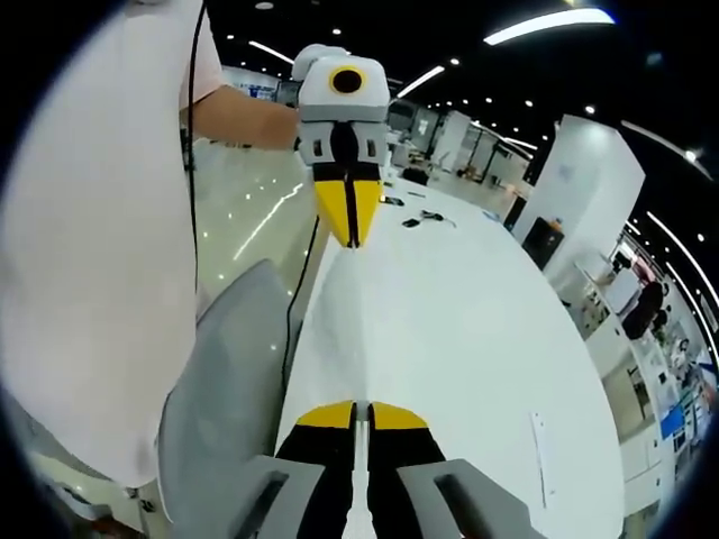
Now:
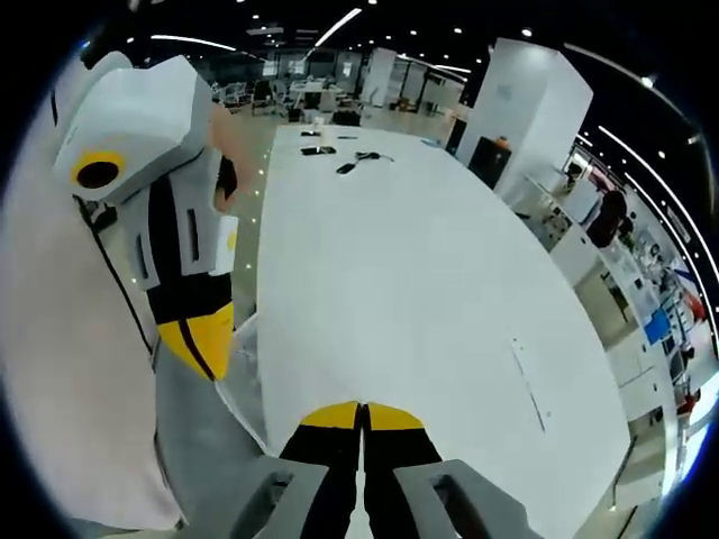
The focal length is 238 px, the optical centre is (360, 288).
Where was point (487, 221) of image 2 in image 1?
[531, 300]
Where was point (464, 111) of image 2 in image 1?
[525, 188]
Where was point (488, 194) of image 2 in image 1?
[536, 274]
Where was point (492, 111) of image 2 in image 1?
[551, 191]
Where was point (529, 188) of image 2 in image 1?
[575, 274]
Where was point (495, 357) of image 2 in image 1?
[515, 427]
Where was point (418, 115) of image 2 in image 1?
[482, 186]
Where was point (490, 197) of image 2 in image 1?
[538, 277]
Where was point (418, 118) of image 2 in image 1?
[482, 189]
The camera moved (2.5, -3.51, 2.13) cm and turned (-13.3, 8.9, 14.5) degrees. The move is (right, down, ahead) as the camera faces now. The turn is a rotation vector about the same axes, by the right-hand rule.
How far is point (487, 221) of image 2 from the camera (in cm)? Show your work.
Match in image 1: (531, 300)
Lens distortion: too large to triangulate
Depth: about 86.7 cm
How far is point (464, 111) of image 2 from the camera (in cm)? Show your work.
Match in image 1: (525, 188)
Lens distortion: too large to triangulate
Depth: about 264.6 cm
